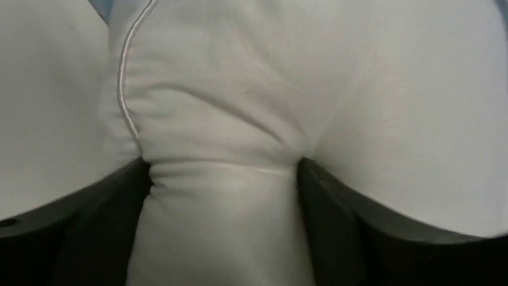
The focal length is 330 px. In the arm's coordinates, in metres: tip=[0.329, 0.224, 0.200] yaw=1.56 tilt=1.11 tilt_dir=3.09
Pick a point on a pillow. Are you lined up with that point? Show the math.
Pillow: at (342, 45)
Where the gripper would land if it went straight down: (224, 165)
Gap right in the image: about 0.051 m
Gap up in the image: about 0.055 m
Image right, in the arm's axes = (cos(yaw), sin(yaw)) = (cos(1.56), sin(1.56)) = (0.011, 1.000)
Image up, in the arm's axes = (-sin(yaw), cos(yaw)) = (-1.000, 0.011)
Move = gap right * image right + gap up * image up = 0.051 * (0.011, 1.000) + 0.055 * (-1.000, 0.011) = (-0.054, 0.052) m
New position = tip + move = (0.329, 0.224) + (-0.054, 0.052) = (0.275, 0.276) m
Distance to move = sqrt((-0.054)^2 + 0.052^2) = 0.075 m
Lined up (within 0.02 m)? 0.075 >= 0.02, so no
